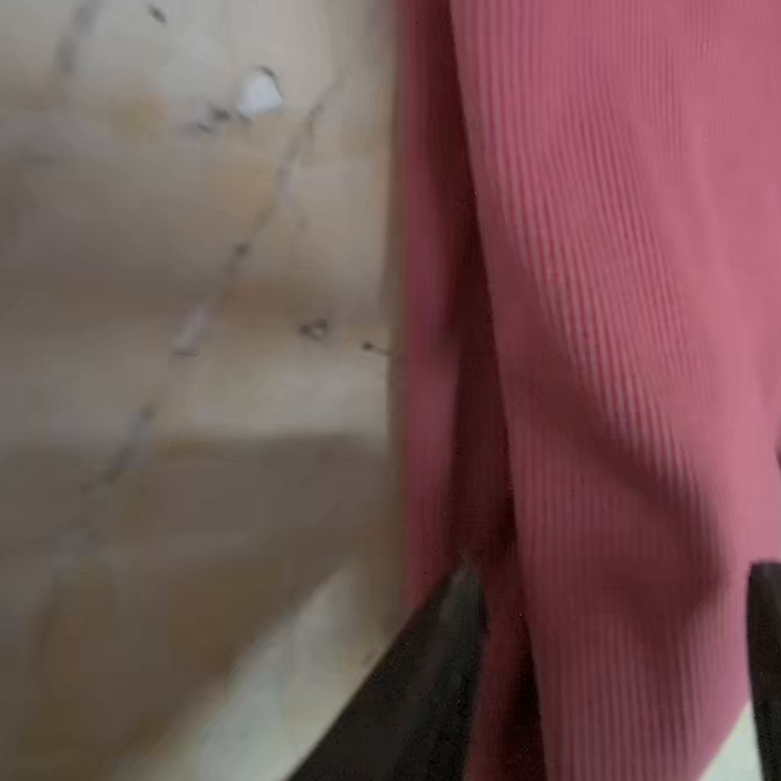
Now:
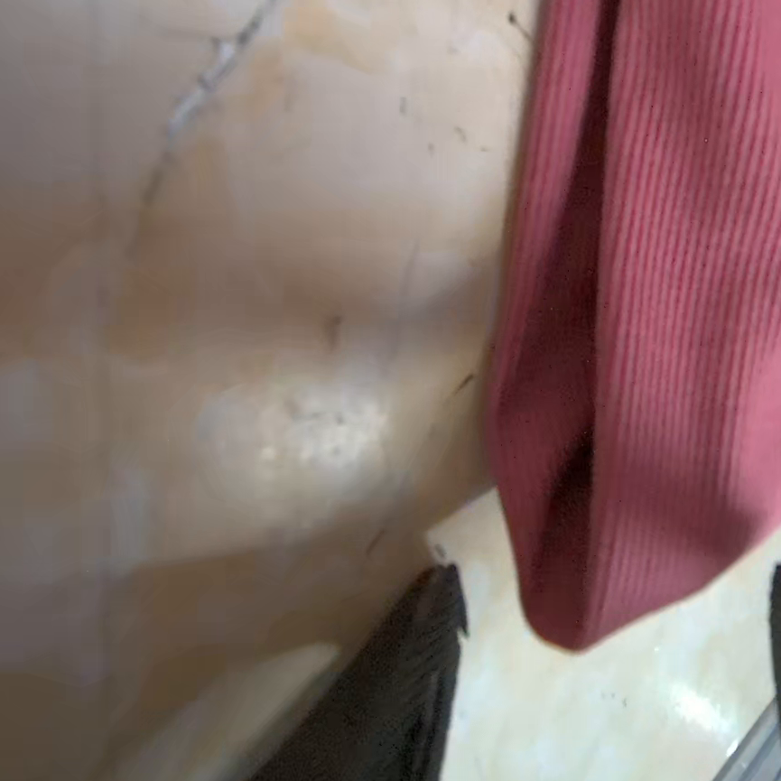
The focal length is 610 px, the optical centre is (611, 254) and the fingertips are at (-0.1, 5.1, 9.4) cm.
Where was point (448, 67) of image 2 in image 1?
[308, 409]
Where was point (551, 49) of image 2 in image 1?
[406, 360]
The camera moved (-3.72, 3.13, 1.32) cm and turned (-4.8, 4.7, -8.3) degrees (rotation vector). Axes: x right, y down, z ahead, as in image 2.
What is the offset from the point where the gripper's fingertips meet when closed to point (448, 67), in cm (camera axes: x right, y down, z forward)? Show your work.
Same point in image 1: (308, 409)
Lens distortion: small, but non-square pixels can throw off triangulation
Depth by eye ≈ 8.2 cm
Right of the camera ≈ -2.2 cm
Down from the camera ≈ -2.3 cm
From the fingertips = (right, down, depth) − fingertips = (-2.2, -2.3, 8.2) − (-0.1, 5.1, 9.4) = (-2.1, -7.4, -1.2) cm
Between the fingers? no
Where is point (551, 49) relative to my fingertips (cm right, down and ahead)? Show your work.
Same point in image 1: (406, 360)
Lens distortion: small, but non-square pixels can throw off triangulation
Depth by eye ≈ 9.1 cm
Right of the camera ≈ -0.9 cm
Down from the camera ≈ -2.9 cm
From the fingertips = (right, down, depth) − fingertips = (-0.9, -2.9, 9.1) − (-0.1, 5.1, 9.4) = (-0.8, -8.0, -0.3) cm
Between the fingers? no
